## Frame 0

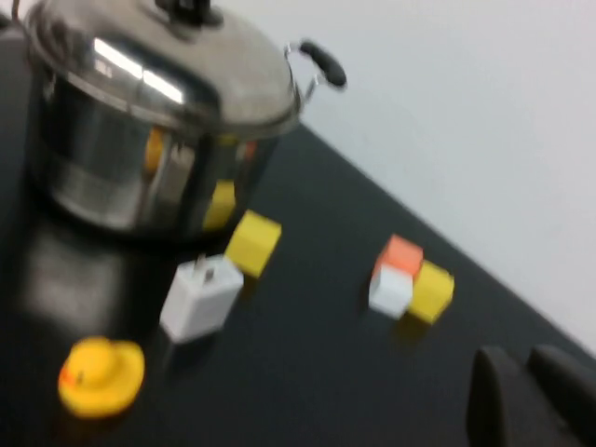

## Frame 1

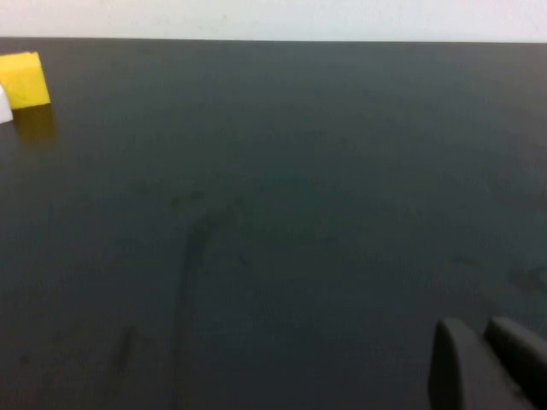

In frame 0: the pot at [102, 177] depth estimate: 17.2in
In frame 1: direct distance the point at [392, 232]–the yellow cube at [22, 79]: 13.4in
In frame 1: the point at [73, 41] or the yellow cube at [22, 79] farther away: the point at [73, 41]
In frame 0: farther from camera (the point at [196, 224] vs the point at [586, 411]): the point at [196, 224]
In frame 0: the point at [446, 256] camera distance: 26.0in
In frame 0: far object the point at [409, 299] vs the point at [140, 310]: the point at [409, 299]
